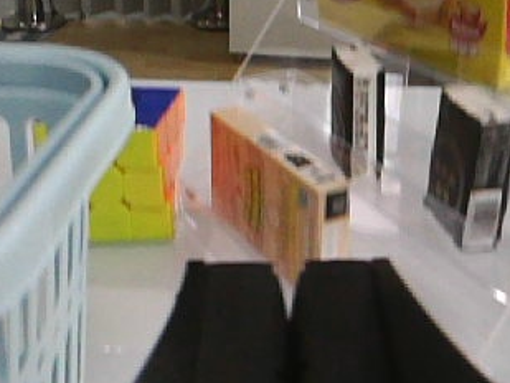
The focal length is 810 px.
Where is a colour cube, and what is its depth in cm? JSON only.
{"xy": [139, 167], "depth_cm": 57.6}
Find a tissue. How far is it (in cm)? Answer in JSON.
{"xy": [472, 167], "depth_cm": 43.1}
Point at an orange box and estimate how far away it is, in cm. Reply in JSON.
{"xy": [276, 189], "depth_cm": 53.7}
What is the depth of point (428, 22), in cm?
51.4
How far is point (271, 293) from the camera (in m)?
0.10
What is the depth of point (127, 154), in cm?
57.2
